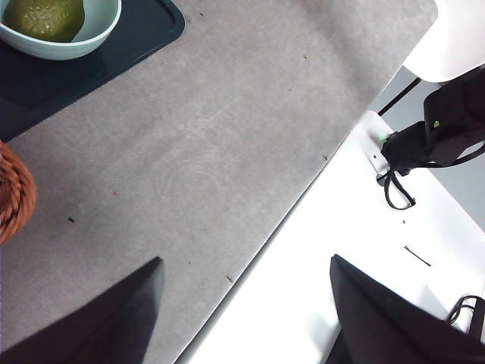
Between the wicker basket at [17, 186] and the avocado at [53, 20], which sits farther from the robot's fingertips?

avocado

To reach the wicker basket at [17, 186], which vertical direction in the picture must the bowl at [103, 13] travel?

down

From the camera's view, to reach the bowl at [103, 13], which way must the wicker basket at [17, 186] travel horizontally?

right

Does sliding the wicker basket at [17, 186] across to the bowl at [103, 13] bring it closer to the camera or take it farther from the camera?

farther

